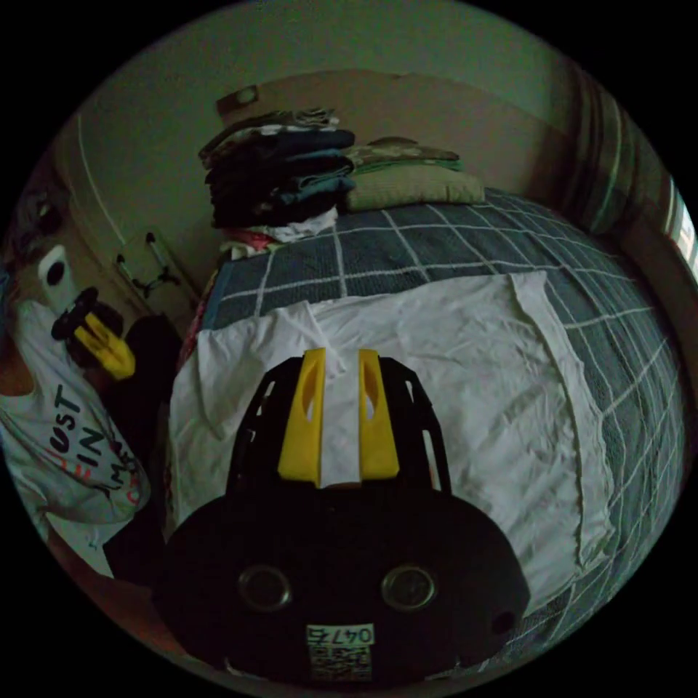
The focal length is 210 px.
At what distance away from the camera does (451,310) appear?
0.311 m

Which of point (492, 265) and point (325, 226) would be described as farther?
point (325, 226)

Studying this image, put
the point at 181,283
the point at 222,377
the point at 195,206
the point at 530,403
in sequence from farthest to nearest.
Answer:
the point at 181,283 > the point at 195,206 > the point at 222,377 > the point at 530,403

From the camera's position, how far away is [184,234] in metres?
0.851

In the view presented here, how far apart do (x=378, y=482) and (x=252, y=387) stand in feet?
0.877

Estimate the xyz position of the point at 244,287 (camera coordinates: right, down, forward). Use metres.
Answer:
(-0.233, -0.150, 0.399)

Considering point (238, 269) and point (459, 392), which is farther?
point (238, 269)

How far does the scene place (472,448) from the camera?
8.41 inches

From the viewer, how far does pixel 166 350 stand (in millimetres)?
367

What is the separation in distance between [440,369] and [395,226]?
428 mm

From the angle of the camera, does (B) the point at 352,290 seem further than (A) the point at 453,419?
Yes

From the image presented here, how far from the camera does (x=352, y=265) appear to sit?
0.405 metres

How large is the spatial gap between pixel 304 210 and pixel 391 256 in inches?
9.68

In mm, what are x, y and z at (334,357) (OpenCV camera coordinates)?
(-24, 1, 290)

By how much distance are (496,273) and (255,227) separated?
1.923ft

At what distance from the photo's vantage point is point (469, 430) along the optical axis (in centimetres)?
22.6

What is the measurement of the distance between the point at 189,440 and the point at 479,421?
41.5 cm

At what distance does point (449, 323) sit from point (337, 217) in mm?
456

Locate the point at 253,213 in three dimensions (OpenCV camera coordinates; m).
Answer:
(-0.247, -0.359, 0.410)

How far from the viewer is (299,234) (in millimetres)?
467

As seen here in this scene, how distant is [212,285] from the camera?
0.431m

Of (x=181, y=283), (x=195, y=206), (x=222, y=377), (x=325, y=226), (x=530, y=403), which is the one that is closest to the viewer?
(x=530, y=403)

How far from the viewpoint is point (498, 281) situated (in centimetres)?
31.3
